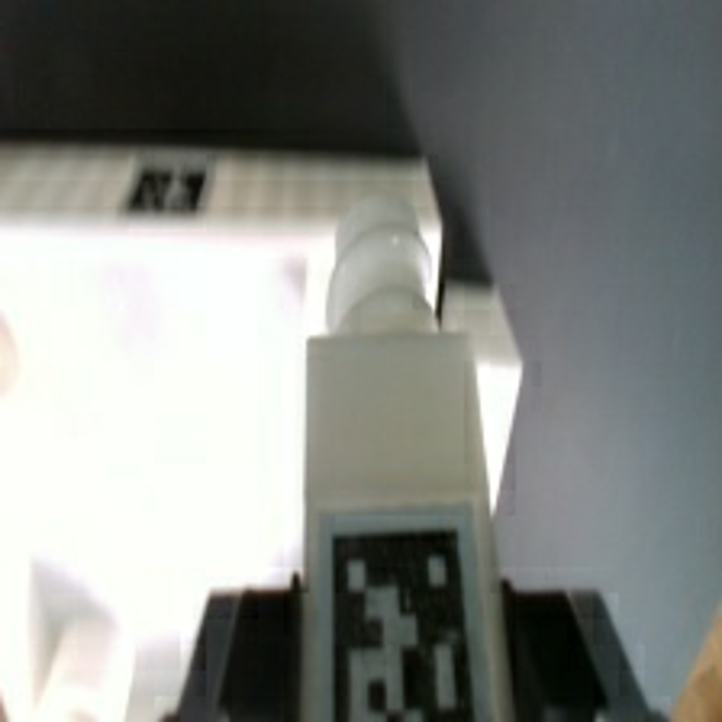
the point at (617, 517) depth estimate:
239 millimeters
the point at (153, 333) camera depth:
188 millimeters
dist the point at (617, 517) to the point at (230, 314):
183 millimeters
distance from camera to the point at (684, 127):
180 millimeters
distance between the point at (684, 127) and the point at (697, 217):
24 millimeters
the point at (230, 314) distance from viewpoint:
188 millimeters
